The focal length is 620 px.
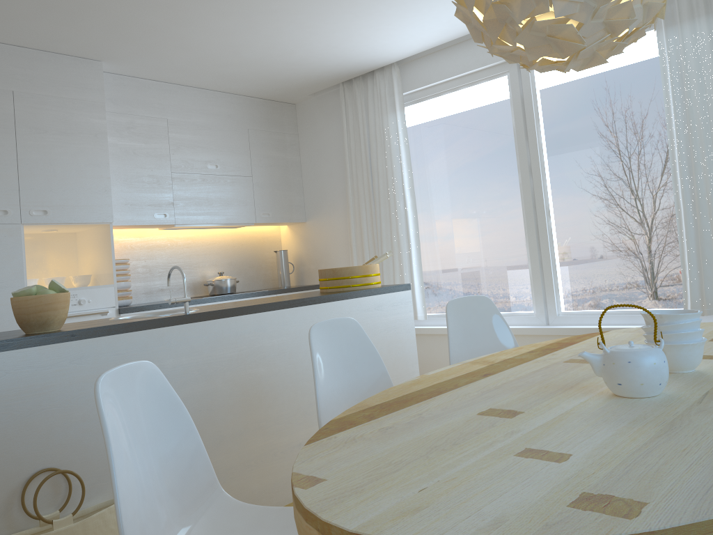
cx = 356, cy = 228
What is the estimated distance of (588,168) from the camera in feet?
13.6

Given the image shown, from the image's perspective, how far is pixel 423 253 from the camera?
5087 millimetres

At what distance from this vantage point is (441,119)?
16.2ft

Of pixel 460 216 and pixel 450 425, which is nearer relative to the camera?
pixel 450 425

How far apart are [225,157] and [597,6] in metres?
4.15

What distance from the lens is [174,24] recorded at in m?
3.87

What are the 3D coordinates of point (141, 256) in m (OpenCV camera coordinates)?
(-1.76, 0.23, 5.06)

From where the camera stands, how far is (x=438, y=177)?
16.3 feet

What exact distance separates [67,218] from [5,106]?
31.0 inches

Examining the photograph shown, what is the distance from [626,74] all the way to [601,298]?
1.46m

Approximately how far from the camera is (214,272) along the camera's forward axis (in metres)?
5.55

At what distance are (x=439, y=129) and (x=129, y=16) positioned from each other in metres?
2.43

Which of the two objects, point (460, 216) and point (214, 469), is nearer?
point (214, 469)

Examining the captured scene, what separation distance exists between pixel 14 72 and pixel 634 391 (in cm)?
403

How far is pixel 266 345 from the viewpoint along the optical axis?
2919 mm

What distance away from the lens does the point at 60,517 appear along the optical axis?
7.15 feet

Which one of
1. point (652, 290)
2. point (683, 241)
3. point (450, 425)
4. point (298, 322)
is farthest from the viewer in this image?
point (652, 290)

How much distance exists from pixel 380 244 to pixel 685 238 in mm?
2316

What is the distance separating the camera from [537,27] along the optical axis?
1609mm

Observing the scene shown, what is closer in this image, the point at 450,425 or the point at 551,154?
the point at 450,425

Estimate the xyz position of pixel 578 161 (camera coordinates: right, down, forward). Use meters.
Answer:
(1.51, -0.45, 4.18)

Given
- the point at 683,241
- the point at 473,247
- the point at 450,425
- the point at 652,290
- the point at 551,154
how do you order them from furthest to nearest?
the point at 473,247, the point at 551,154, the point at 652,290, the point at 683,241, the point at 450,425

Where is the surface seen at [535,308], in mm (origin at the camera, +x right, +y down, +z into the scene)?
(1276, 574, 4404)
